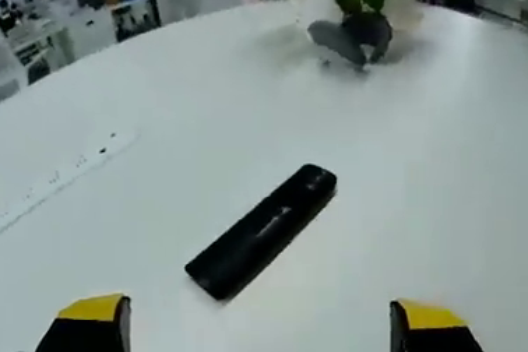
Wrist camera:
[request] Could you tell me the width of the black remote?
[reply] approximately 4 centimeters
[request] Where along the depth axis is the black remote, counting from the camera?
[reply] approximately 20 centimeters
